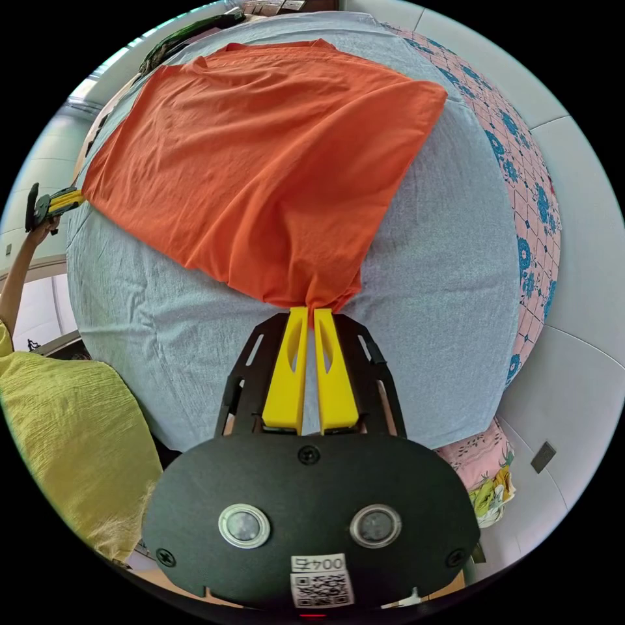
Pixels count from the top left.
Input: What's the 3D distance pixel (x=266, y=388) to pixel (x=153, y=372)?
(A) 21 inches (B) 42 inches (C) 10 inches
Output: C
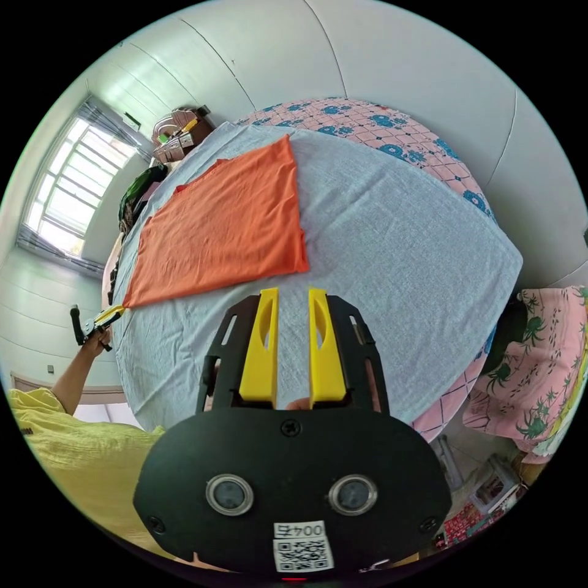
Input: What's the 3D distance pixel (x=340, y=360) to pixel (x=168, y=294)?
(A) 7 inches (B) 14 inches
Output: B
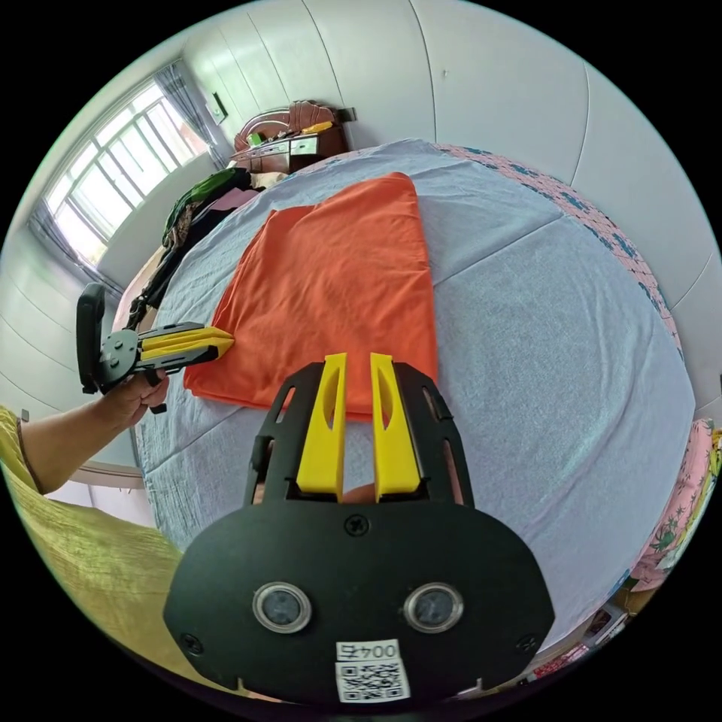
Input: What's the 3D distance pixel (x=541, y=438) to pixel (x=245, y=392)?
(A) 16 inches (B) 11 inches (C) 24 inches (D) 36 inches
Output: B
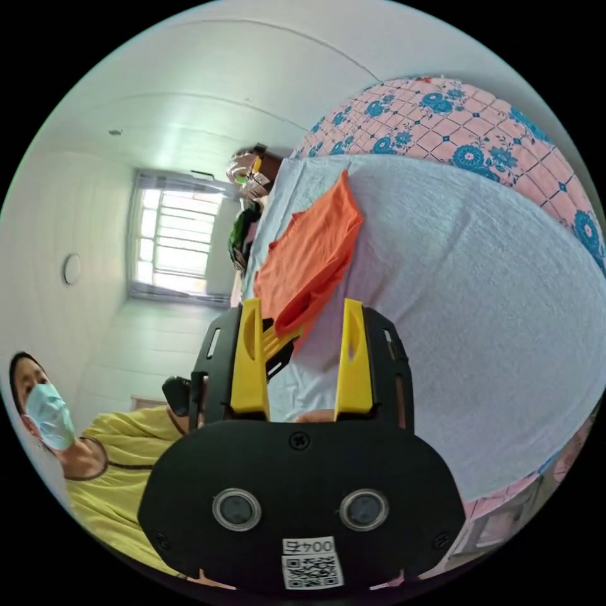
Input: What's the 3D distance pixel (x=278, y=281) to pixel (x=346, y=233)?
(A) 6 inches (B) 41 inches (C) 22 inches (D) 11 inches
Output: D
